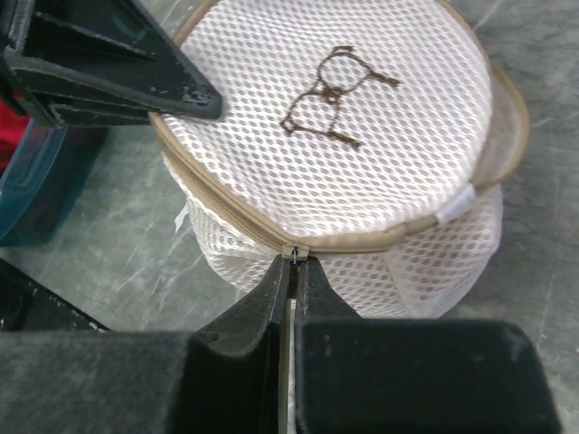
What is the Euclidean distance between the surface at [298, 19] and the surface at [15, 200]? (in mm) 285 millimeters.
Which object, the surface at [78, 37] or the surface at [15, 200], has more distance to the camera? The surface at [15, 200].
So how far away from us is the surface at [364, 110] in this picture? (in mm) 167 millimeters.
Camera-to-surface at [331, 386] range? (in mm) 30 millimeters.
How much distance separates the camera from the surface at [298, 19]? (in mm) 191 millimeters.
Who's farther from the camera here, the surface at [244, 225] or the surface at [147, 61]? The surface at [147, 61].
